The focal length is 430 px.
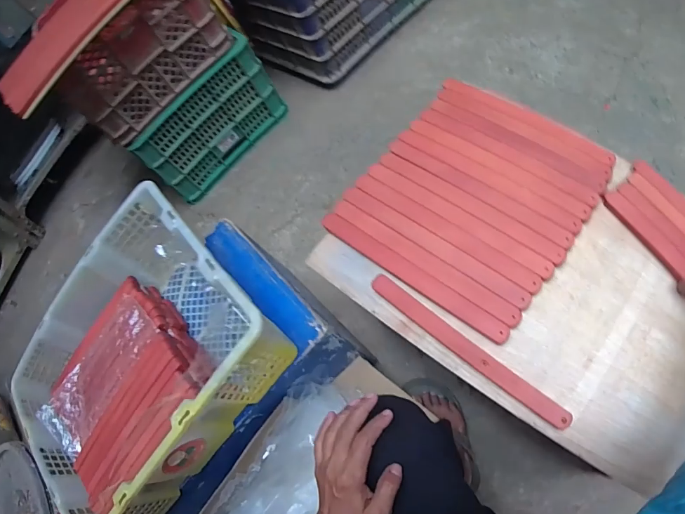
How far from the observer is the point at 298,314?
63.7 cm

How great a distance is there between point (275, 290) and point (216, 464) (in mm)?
300

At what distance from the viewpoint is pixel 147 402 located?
1.773 ft

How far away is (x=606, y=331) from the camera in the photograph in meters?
0.46

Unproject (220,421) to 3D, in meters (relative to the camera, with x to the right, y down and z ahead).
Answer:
(-0.180, 0.227, 0.562)

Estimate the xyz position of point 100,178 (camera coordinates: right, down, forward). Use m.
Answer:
(-0.919, -0.288, 1.413)

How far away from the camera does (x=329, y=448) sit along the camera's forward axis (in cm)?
38.5

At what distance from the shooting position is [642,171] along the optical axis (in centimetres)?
50.8

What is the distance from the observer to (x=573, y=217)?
1.681 feet

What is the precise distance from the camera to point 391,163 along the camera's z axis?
630 mm

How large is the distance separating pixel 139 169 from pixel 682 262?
5.416 feet

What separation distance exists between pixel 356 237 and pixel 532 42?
0.91m

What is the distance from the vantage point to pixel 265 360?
2.002ft

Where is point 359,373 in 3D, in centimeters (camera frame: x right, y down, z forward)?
(2.6, 20.3, 73.6)

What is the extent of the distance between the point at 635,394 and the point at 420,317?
11.59 inches

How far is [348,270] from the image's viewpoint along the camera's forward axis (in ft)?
1.95

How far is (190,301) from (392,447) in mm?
454

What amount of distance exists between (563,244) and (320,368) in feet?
1.37
